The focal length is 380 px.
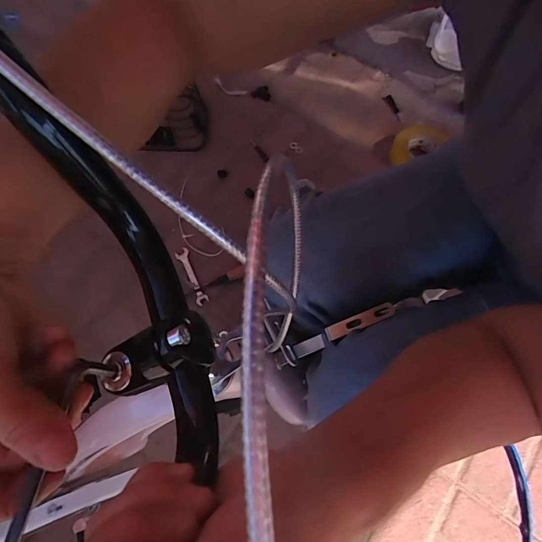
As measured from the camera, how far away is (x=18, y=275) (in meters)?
0.195

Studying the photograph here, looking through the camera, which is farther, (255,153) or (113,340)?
(255,153)

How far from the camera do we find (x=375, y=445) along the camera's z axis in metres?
0.183

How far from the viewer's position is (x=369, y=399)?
0.726 feet

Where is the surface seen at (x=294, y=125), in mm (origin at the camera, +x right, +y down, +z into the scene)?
(62, -385, 996)

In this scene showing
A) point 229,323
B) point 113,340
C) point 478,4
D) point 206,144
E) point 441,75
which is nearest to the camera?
point 478,4

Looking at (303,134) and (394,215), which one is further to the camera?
(303,134)

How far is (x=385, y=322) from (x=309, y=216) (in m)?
0.126

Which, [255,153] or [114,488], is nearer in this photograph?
[114,488]

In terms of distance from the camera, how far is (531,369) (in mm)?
258

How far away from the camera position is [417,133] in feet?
3.156

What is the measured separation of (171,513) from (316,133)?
100.8 cm

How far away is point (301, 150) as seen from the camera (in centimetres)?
99.8

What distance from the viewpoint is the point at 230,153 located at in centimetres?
97.4

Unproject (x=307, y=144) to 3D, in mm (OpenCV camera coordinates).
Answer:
(97, -337, 1002)

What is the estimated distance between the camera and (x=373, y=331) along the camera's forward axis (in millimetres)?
359

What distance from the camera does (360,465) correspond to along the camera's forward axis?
16.9 cm

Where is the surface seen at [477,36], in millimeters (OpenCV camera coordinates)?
(119, -135, 216)

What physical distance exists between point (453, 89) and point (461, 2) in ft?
3.290

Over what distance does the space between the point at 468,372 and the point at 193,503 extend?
0.195 meters

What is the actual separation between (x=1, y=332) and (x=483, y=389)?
0.906 feet

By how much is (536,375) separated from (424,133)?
85.2cm

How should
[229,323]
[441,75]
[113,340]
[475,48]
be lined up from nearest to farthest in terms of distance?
1. [475,48]
2. [113,340]
3. [229,323]
4. [441,75]
